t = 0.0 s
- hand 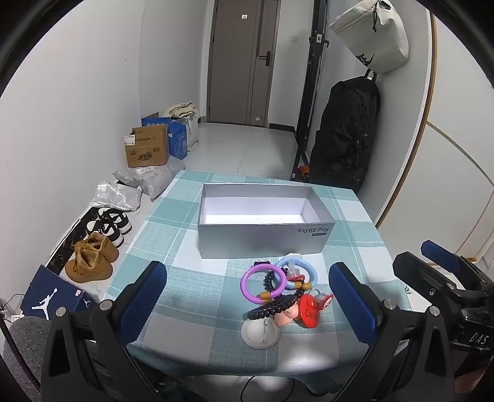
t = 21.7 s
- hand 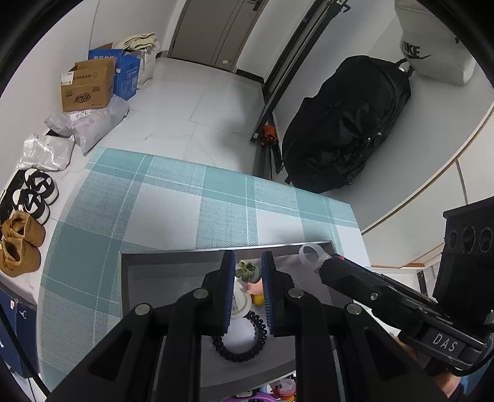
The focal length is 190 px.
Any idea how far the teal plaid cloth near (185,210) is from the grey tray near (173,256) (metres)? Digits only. 0.092
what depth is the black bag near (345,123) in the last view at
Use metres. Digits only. 0.353
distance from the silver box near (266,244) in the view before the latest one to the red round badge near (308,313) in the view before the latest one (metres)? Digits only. 0.104
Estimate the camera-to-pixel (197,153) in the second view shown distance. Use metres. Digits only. 0.857
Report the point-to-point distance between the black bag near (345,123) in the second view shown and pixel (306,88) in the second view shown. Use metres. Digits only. 0.702
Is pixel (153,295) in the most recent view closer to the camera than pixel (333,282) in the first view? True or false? false
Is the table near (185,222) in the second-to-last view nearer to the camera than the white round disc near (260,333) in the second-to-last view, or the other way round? white round disc
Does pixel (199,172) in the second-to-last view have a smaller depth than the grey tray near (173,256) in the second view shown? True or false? false
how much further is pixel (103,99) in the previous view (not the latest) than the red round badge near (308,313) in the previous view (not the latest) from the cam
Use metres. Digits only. 0.498
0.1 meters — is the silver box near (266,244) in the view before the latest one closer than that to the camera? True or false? false
